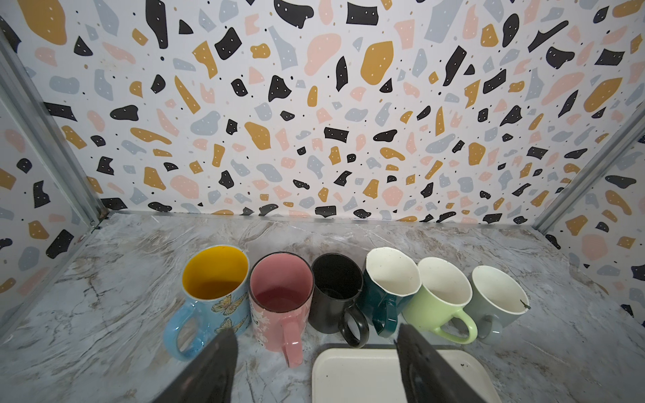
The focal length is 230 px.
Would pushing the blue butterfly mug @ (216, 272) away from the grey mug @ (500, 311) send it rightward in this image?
no

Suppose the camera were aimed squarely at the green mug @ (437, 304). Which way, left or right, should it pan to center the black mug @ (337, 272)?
left

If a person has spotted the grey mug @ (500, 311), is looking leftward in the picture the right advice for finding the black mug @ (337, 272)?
yes

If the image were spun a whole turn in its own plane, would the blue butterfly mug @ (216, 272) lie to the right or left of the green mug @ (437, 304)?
left

